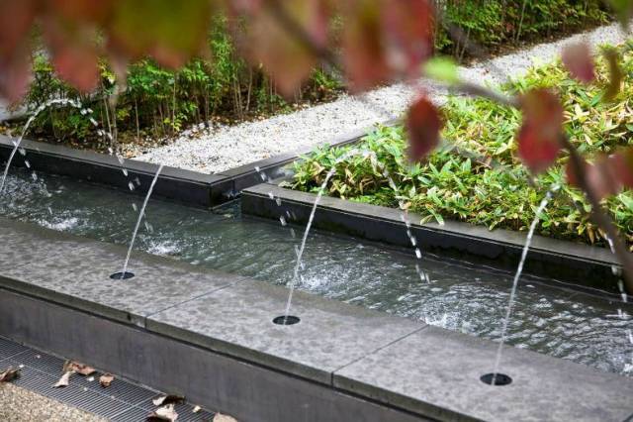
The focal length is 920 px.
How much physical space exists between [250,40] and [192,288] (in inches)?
157

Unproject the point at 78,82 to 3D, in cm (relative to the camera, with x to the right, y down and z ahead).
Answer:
(-26, -14, 102)

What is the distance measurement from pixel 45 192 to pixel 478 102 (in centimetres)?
404

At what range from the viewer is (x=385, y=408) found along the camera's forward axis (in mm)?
3605

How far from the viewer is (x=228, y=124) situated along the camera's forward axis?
34.7ft

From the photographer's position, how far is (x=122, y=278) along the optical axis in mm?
5012

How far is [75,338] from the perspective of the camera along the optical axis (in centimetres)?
486

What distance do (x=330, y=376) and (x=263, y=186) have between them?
3.78 m

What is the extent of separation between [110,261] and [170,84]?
4718 mm

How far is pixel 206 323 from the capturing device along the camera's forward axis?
14.2ft

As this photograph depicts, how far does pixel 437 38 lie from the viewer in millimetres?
13750

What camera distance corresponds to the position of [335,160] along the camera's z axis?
751cm

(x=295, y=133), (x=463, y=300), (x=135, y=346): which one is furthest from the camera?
(x=295, y=133)

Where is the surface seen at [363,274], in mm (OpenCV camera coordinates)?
(303, 412, 5969)

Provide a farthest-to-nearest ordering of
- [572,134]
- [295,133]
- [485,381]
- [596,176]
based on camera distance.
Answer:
[295,133] → [572,134] → [485,381] → [596,176]

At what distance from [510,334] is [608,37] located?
1180cm

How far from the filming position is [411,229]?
6.39m

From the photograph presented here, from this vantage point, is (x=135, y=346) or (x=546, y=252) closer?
(x=135, y=346)

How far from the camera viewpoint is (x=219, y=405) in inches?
168

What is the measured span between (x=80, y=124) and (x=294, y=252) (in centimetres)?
404

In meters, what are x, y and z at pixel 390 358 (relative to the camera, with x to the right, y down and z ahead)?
(0.31, 0.62, 3.89)

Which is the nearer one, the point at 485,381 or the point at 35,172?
the point at 485,381

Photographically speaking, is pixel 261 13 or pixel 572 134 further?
pixel 572 134
